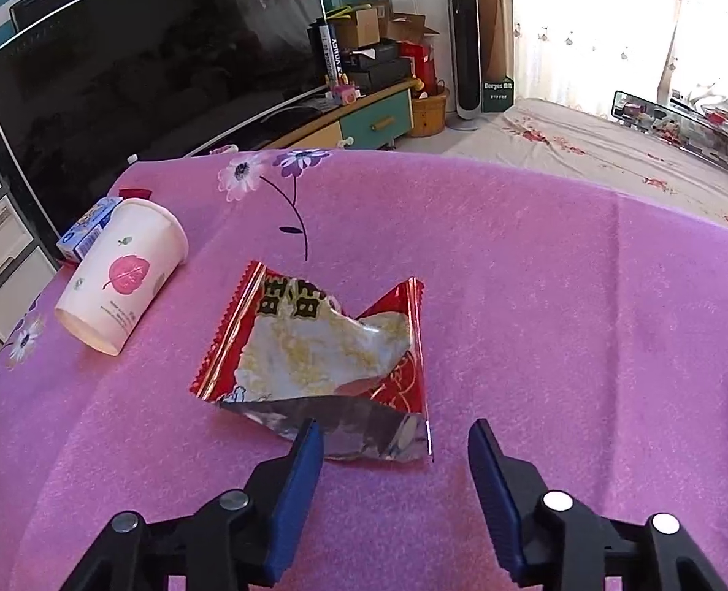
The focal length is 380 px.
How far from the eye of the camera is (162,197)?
33.9cm

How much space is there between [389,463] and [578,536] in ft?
0.292

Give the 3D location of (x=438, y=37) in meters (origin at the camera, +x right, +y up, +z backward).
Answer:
(0.385, 1.508, -1.773)

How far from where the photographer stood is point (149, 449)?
15.6 centimetres

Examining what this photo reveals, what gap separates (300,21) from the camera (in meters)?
1.439

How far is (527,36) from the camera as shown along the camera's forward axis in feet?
6.187

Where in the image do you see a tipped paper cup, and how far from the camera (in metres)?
(118, 276), 0.187 metres

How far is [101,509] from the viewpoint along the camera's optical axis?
134 mm

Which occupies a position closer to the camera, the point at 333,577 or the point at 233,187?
the point at 333,577

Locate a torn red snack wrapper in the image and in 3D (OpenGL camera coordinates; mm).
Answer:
(324,357), at (-15, -23, -138)

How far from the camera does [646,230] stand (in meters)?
0.172

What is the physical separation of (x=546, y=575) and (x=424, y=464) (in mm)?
81

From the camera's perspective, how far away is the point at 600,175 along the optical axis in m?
1.195

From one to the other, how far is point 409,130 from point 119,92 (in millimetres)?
1463

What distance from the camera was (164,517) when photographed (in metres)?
0.130

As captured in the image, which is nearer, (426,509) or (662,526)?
(662,526)

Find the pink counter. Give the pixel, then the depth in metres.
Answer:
(581,316), 0.161 metres

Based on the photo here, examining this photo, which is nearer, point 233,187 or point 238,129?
point 233,187

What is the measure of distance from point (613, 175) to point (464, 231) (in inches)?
55.91

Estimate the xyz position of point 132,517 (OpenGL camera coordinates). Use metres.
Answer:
(-0.054, -0.048, -0.063)
